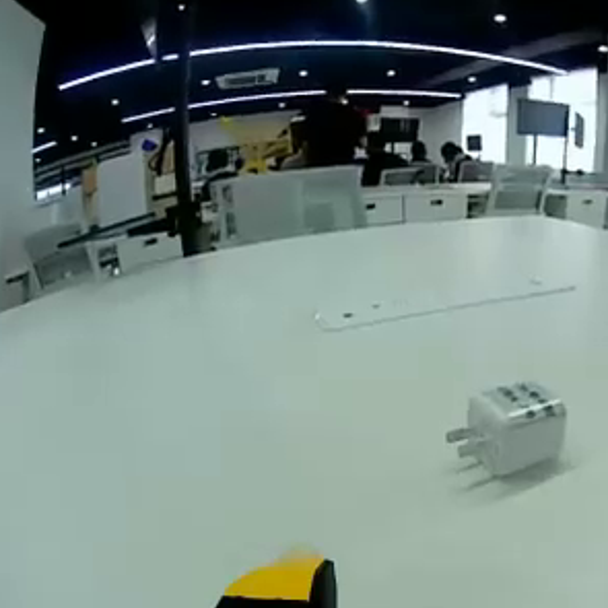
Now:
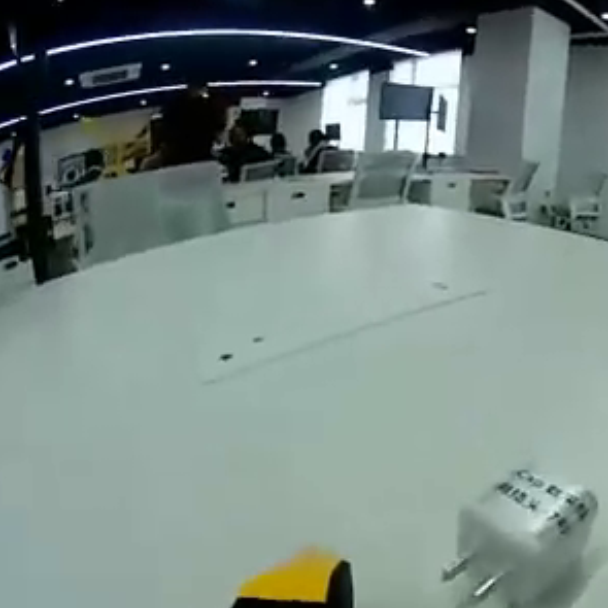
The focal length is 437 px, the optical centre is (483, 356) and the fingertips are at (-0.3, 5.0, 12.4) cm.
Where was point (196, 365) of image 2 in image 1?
[317, 321]
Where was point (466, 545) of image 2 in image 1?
[469, 425]
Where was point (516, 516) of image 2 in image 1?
[504, 406]
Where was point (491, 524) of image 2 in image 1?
[485, 409]
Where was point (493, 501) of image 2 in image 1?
[493, 396]
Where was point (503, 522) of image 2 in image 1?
[494, 409]
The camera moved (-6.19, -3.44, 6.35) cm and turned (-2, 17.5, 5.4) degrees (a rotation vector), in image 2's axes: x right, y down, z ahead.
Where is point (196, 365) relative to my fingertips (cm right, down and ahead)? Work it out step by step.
Same point in image 1: (317, 321)
Lens distortion: too large to triangulate
Depth ≈ 27.3 cm
Right of the camera ≈ -21.2 cm
Down from the camera ≈ 0.7 cm
From the fingertips = (right, down, depth) - fingertips = (-21.2, 0.7, 27.3) - (-0.3, 5.0, 12.4) = (-20.9, -4.3, 14.9) cm
If I closed now, would that point be between the fingertips? no
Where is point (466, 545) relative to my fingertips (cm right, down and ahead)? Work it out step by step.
Same point in image 1: (469, 425)
Lens distortion: significant, but it mostly cancels in the depth
Corrected for the turn = (469, 425) rotated by (2, -17.5, -5.4) degrees = (337, 420)
Disparity in x = 337 - 466 = -129 px
Pixels from centre = 337 - 483 = -146 px
Depth = (focal length × move right - pixels from centre × move ahead) / disparity = (437 × (-6.19) - (-146) × 6.35) / (-129) = (-2705.03 - (-927.1)) / (-129) = -1777.93 / (-129) = 13.8 cm
Right of the camera ≈ -0.6 cm
Down from the camera ≈ 6.4 cm
From the fingertips = (right, down, depth) - fingertips = (-0.6, 6.4, 13.8) - (-0.3, 5.0, 12.4) = (-0.3, 1.4, 1.4) cm
If I closed now, would that point be between the fingertips? maybe
